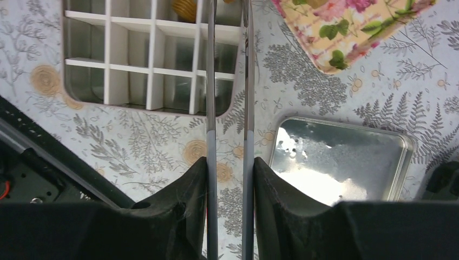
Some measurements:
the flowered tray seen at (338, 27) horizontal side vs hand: right
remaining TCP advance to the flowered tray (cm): 19.8
